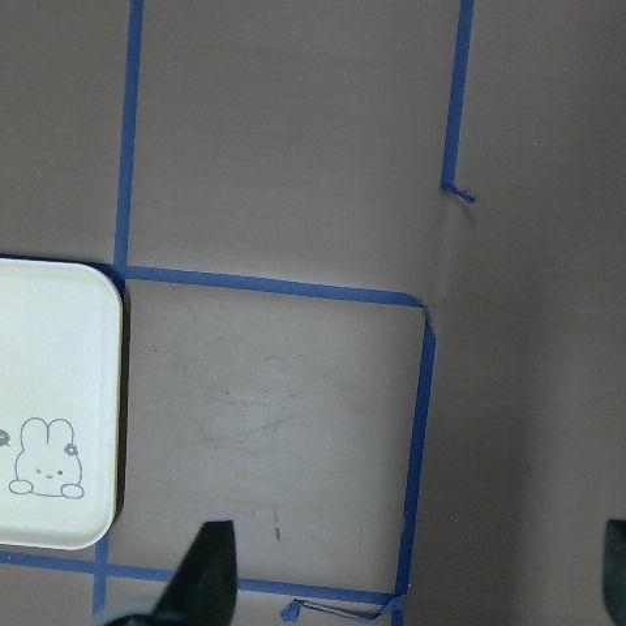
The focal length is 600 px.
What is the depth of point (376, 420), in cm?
46.8
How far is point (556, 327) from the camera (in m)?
0.459
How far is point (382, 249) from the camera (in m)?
0.455
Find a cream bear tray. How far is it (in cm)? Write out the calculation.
Location: (41, 329)
Opposite edges: (40, 262), (40, 545)
Apparent span = 545 − 262 = 283 px
True span ≈ 22.6 cm
Depth = focal length × true span ÷ apparent span = 600 × 22.6 ÷ 283 = 47.9 cm
